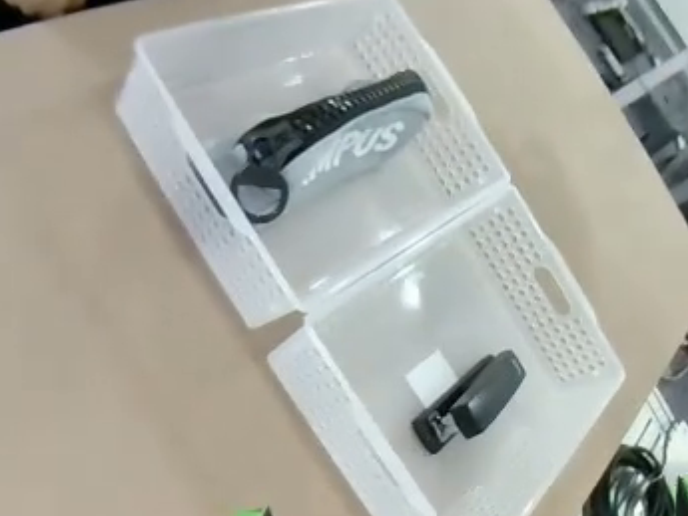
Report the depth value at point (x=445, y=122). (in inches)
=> 26 in
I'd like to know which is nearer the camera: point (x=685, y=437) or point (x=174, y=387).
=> Point (x=174, y=387)
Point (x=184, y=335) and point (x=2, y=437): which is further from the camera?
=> Point (x=184, y=335)
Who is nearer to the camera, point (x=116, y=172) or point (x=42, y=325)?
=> Point (x=42, y=325)
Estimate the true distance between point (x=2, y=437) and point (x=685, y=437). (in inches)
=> 38 in
